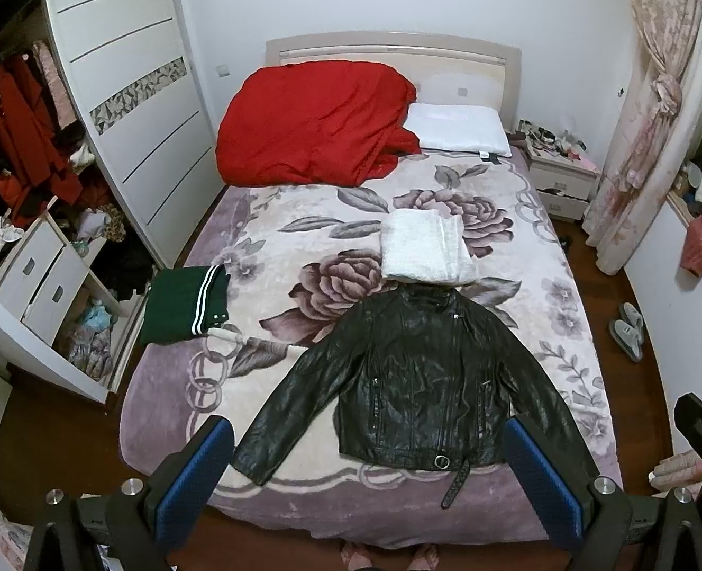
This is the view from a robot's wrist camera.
the floral bed at [270, 226]-the black jacket at [413, 380] closer to camera - the black jacket
the surface at [363, 390]-the surface at [404, 491] closer to camera - the surface at [404, 491]
the surface at [194, 408]-the surface at [616, 223] closer to camera - the surface at [194, 408]
the surface at [170, 222]-the surface at [528, 314] closer to camera - the surface at [528, 314]
